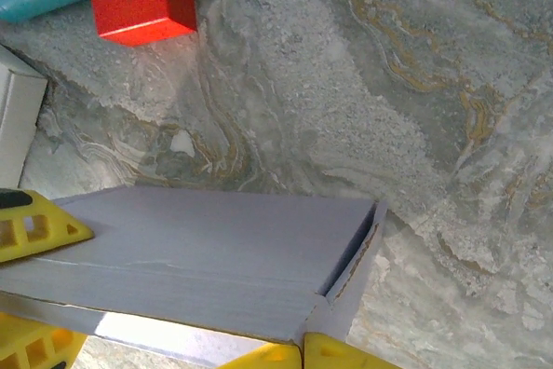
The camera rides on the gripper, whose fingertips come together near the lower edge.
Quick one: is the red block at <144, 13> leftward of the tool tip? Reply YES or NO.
YES.

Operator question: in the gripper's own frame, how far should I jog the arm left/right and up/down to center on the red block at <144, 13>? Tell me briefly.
Move 0.097 m to the left and 0.091 m up.

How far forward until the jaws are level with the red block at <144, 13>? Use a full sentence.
The red block at <144, 13> lies ahead of the gripper tips, along the gripper axis, by 0.190 m.

